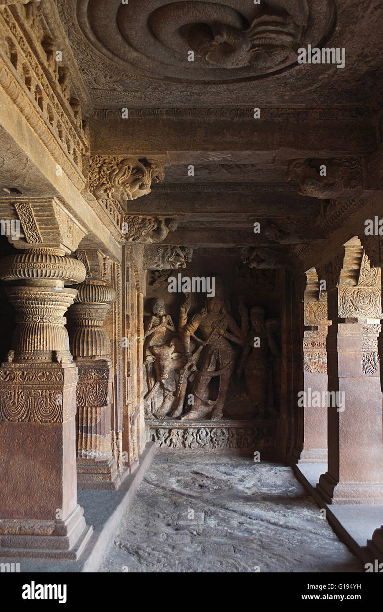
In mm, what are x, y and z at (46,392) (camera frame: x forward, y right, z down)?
(3885, -1281, 762)

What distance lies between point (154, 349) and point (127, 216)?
368 cm

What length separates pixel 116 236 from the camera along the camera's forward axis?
247 inches

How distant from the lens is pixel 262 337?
944cm

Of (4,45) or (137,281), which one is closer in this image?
(4,45)

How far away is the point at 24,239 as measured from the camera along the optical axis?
3822mm

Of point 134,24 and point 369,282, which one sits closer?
point 134,24

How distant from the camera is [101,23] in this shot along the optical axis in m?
2.87

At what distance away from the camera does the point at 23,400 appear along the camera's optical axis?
389cm

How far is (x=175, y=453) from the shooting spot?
889cm

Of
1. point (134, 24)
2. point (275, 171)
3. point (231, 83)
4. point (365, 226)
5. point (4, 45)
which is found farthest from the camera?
point (275, 171)

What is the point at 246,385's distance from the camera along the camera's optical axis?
9.53m

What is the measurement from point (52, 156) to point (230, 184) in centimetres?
334

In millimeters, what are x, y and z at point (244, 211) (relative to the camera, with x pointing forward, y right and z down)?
(6289, 750, -1339)

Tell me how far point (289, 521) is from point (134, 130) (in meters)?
4.94

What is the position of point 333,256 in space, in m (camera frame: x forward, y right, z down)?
(6.01, 1.93, -0.67)

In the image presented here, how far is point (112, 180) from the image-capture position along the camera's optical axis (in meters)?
4.10

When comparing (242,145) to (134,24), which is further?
(242,145)

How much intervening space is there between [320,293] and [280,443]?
3.19 m

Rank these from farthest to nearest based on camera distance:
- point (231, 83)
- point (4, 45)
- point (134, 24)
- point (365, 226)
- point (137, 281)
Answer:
point (137, 281), point (365, 226), point (231, 83), point (134, 24), point (4, 45)

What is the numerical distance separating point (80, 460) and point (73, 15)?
495 cm

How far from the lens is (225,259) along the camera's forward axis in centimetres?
995

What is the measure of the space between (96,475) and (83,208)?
11.4 ft
